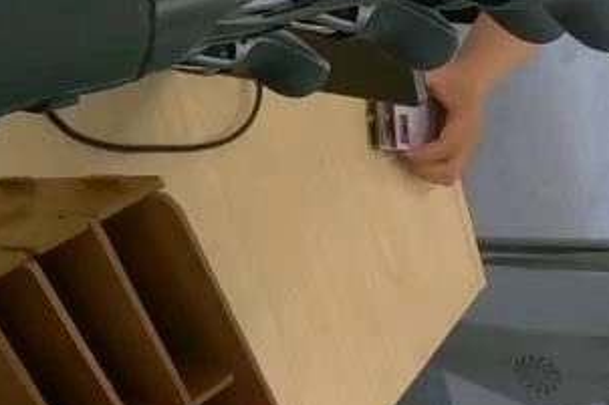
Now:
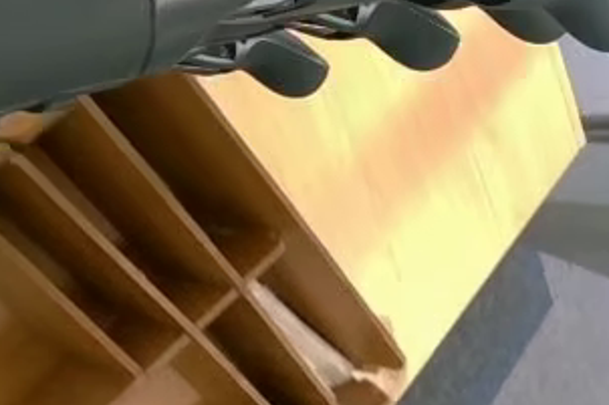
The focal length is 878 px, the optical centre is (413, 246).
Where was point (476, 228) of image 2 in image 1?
[378, 368]
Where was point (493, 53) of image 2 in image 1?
[400, 204]
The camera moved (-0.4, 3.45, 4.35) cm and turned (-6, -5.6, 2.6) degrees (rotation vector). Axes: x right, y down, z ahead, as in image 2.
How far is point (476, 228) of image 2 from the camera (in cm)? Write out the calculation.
In image 1: (378, 368)
Lens distortion: small
Without the rotation = (378, 368) rotated by (6, 5.6, -2.6) degrees = (467, 275)
Shift in y = 275 - 228 = 47 px
Pixels from centre = 275 - 246 = 29 px
Depth = (focal length × move down - pixels from centre × move ahead) / shift = (878 × 3.45 - 29 × 4.35) / 47 = (3029.1 - 126.15) / 47 = 2902.95 / 47 = 61.8 cm
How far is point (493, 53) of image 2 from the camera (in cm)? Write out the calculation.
In image 1: (400, 204)
Lens distortion: small
Without the rotation = (400, 204) rotated by (6, 5.6, -2.6) degrees = (482, 109)
Shift in y = 109 - 53 = 56 px
Pixels from centre = 109 - 246 = -137 px
Depth = (focal length × move down - pixels from centre × move ahead) / shift = (878 × 3.45 - (-137) × 4.35) / 56 = (3029.1 - (-595.95)) / 56 = 3625.05 / 56 = 64.7 cm
